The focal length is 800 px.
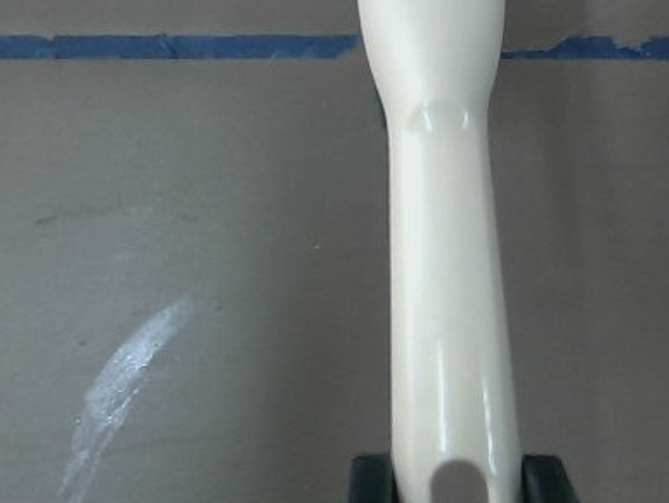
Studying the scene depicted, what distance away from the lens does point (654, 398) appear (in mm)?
352

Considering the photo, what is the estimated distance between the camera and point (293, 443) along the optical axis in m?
0.360

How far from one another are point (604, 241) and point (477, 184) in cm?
19.1

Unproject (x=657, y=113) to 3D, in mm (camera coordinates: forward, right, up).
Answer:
(342, 142, 60)

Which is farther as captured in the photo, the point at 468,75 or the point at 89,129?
the point at 89,129

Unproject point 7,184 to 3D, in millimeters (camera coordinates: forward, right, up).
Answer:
(355, -140, 29)

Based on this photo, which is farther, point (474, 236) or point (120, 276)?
point (120, 276)

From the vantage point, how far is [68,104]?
352 mm

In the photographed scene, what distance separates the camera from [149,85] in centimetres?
35.0

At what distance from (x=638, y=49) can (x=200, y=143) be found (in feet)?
0.640

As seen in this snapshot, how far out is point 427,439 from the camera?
0.158m

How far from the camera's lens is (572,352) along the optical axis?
1.154 ft

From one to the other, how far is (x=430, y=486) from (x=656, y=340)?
23.2cm

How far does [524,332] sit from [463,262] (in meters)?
0.194

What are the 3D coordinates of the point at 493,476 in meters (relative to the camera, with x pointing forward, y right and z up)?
(0.154, 0.030, -0.043)

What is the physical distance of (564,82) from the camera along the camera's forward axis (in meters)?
0.342

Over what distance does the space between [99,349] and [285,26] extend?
6.35 inches

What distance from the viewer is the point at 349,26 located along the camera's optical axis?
1.130ft

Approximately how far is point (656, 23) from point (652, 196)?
2.98 inches

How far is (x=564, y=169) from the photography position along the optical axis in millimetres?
345

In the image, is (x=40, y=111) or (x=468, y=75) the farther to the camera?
(x=40, y=111)
